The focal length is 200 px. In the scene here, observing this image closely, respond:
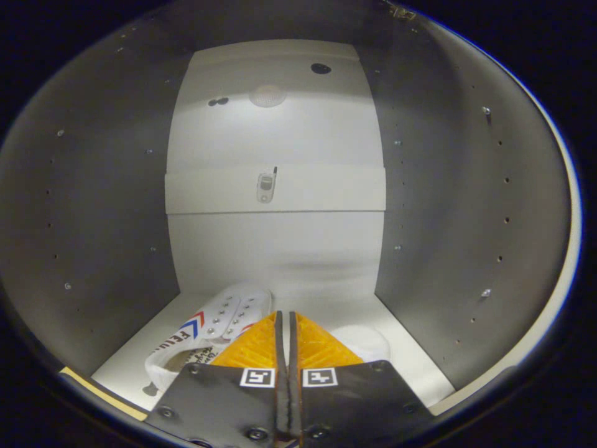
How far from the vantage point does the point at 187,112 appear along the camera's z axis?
256 mm

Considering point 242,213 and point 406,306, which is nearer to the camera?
point 406,306

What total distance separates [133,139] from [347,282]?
395mm

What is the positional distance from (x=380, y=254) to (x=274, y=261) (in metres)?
0.167

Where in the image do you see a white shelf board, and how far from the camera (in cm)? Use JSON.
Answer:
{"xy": [321, 190], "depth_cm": 28.5}

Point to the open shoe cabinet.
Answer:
[91,248]

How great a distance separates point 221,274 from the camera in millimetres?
294

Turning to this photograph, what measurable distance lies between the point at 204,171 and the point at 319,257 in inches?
8.94

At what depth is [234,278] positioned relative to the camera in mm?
296

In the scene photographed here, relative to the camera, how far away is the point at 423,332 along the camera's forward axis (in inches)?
6.23

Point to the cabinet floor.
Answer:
(134, 366)

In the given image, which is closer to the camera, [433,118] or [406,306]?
[433,118]

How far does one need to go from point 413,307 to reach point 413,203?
14.0cm

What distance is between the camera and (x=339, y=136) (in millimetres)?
278

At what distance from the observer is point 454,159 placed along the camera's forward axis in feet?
0.427

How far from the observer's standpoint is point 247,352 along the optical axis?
0.082m

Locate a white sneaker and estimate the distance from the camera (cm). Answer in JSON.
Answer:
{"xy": [216, 327], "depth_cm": 16.9}

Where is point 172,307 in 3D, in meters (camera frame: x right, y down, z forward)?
(-0.190, 0.144, 0.241)

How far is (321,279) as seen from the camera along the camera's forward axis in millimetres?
305

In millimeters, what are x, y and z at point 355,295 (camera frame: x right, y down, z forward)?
(96, 135, 311)

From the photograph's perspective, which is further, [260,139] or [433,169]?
[260,139]
